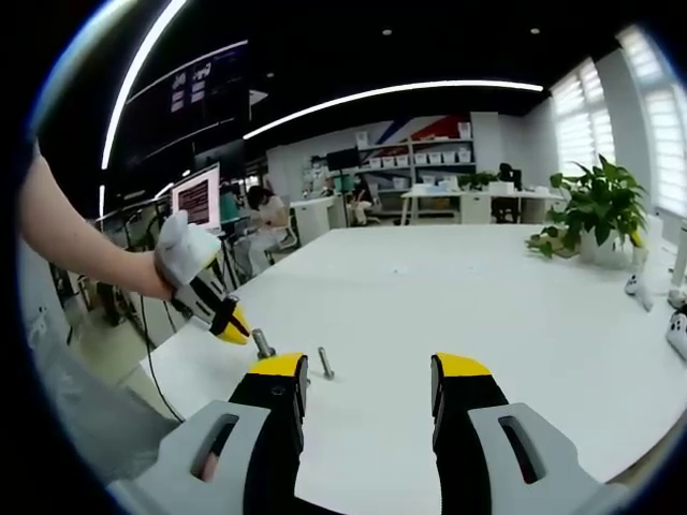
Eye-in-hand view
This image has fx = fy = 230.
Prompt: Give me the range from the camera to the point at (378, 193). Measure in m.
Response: approx. 5.71 m

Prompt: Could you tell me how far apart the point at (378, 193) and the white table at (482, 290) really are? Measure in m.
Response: approx. 5.49 m

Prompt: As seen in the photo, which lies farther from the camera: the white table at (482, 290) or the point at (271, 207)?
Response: the point at (271, 207)

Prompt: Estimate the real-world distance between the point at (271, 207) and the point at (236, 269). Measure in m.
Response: approx. 0.86 m

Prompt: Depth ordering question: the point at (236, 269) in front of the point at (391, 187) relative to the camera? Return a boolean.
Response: true

